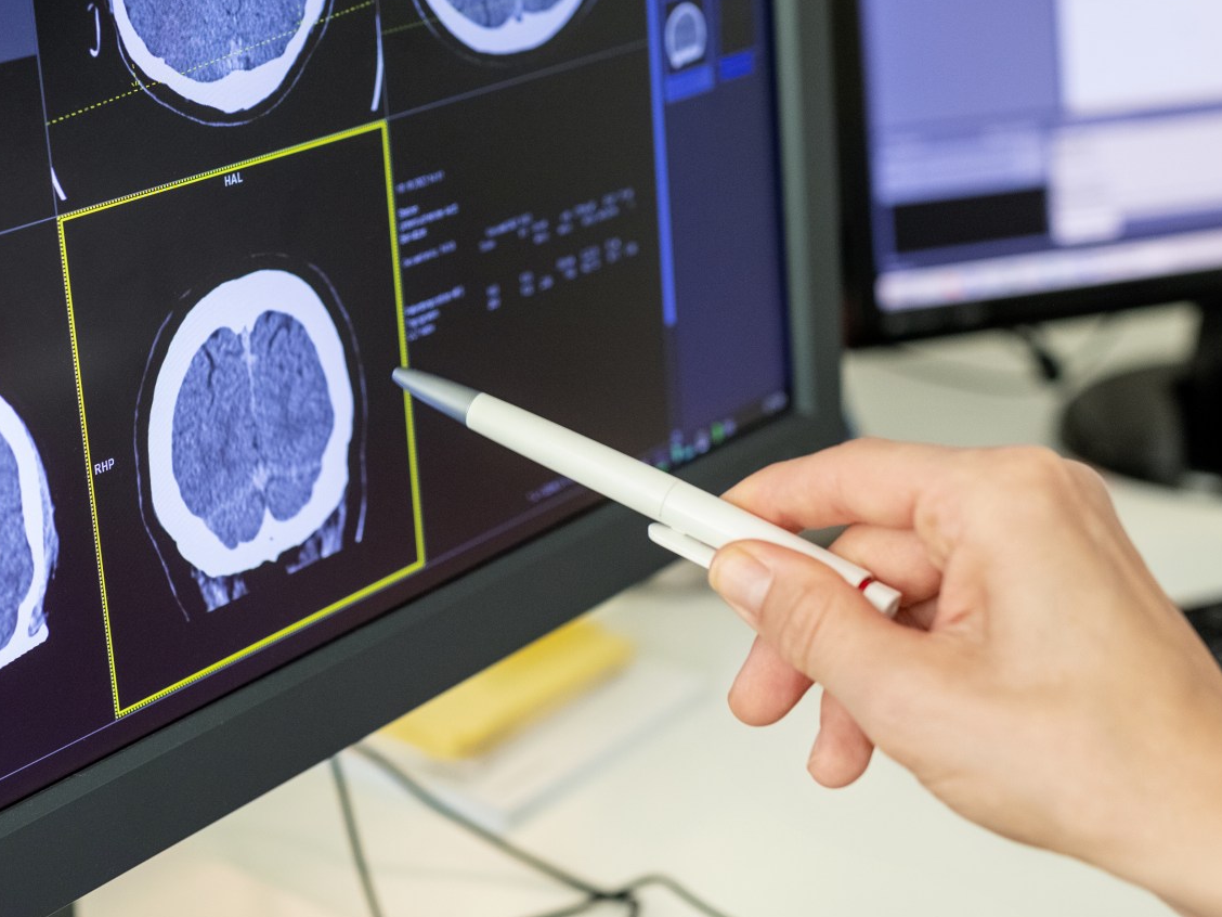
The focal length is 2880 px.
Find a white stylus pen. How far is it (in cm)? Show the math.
Location: (631, 481)
Endpoints: (392, 375), (897, 603)
Size in the image = sqrt((897 - 392)^2 + (603 - 375)^2) = 554 px
Physical size: about 14.2 cm
Distance = focal length * physical size / size in the image = 2880 * 14.2 / 554 = 73.8 cm
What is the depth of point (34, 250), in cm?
67.1
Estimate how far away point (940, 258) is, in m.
1.176
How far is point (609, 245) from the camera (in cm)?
82.9
